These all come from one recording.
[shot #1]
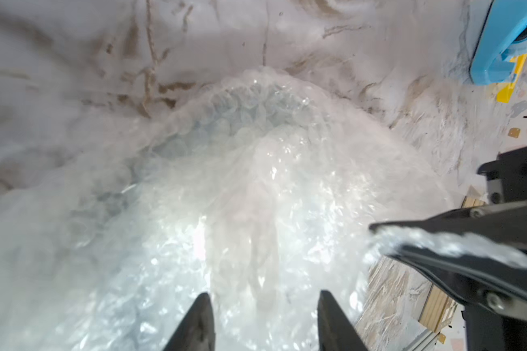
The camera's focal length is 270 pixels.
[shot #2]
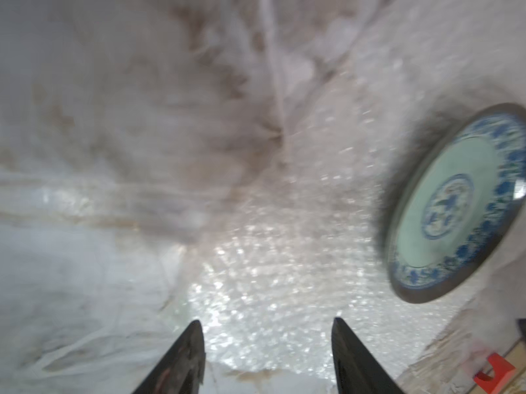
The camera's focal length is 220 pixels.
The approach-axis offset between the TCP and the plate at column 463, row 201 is 10.7 cm.
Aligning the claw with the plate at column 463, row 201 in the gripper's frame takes 16.7 cm to the right and 0.2 cm up.
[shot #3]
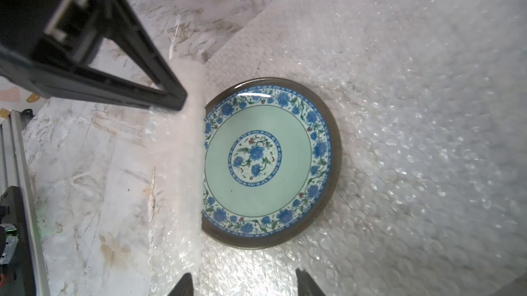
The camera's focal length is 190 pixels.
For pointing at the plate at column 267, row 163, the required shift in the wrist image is up.
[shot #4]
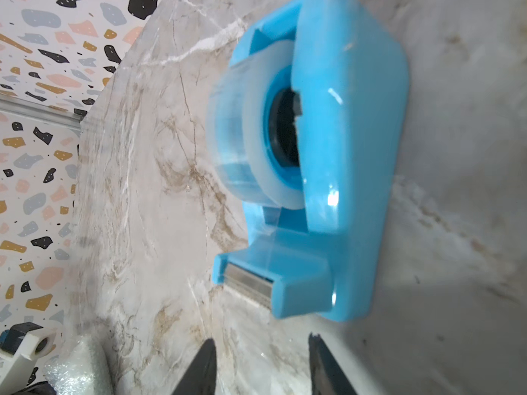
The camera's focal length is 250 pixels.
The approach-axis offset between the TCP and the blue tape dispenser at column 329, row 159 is 0.6 cm.
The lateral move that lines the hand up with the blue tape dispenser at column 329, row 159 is 1.8 cm to the right.
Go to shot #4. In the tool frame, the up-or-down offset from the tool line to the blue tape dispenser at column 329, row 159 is 6.8 cm up.
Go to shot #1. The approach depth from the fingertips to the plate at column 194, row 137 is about 5.5 cm.
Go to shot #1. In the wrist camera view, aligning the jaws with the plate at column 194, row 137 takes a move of 3.5 cm to the left and 3.3 cm up.
